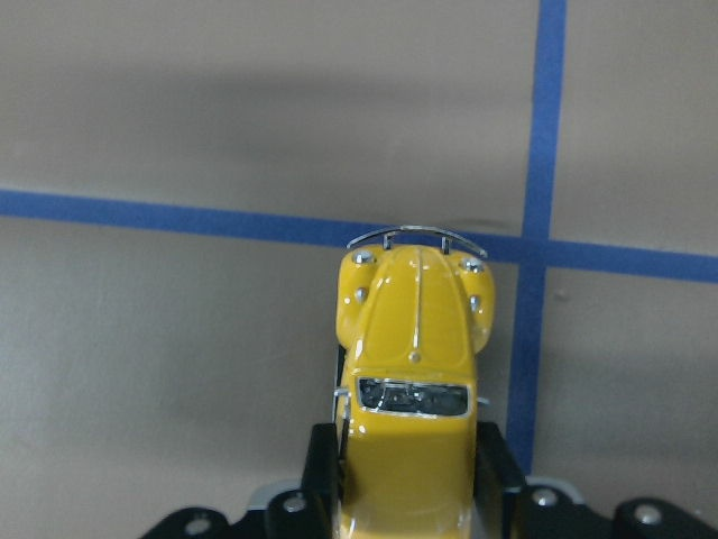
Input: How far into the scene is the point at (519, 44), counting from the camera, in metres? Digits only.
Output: 0.200
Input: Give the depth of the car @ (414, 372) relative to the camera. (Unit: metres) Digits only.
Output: 0.143
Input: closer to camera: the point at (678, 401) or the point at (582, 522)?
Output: point at (582, 522)
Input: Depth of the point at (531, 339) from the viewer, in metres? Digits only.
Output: 0.194
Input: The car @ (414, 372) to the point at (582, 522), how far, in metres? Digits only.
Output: 0.053
